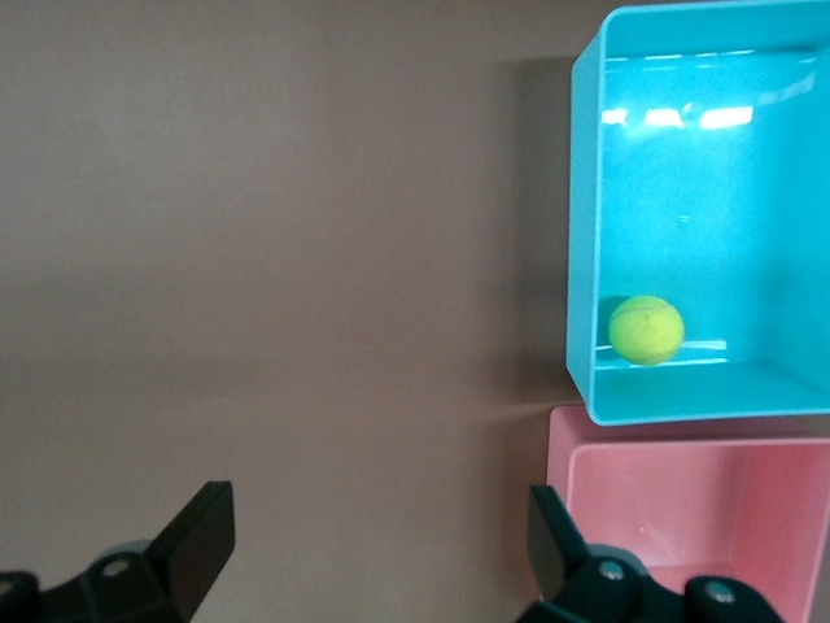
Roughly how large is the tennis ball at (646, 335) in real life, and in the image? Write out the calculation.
Actual size ≈ 6.3 cm
Edge pixels: (646, 296), (646, 365)
Size in pixels = 365 − 296 = 69 px
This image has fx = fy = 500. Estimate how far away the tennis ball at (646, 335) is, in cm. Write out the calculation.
Depth = focal length × actual size ÷ size in pixels = 500 × 6.3 ÷ 69 = 45.7 cm
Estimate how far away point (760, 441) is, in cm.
42.8
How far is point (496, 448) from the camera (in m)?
0.514
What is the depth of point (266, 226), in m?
0.445
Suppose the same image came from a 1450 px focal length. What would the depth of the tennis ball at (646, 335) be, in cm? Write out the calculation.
Depth = focal length × actual size ÷ size in pixels = 1450 × 6.3 ÷ 69 = 132.4 cm
